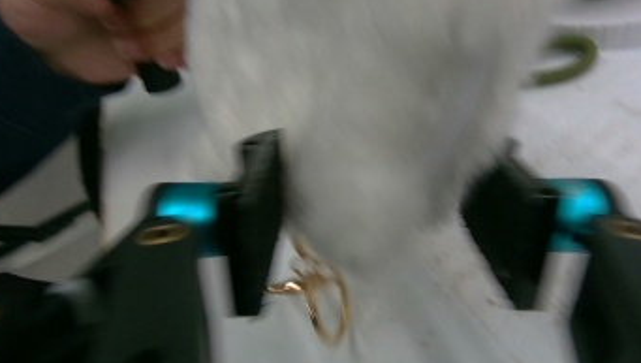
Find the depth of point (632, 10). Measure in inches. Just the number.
8.2
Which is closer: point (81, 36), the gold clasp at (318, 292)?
gold clasp at (318, 292)
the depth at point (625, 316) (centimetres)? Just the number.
5.5
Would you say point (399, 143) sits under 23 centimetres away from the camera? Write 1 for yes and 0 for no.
1
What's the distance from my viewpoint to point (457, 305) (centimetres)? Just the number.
15.0
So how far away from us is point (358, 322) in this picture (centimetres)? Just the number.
15.9
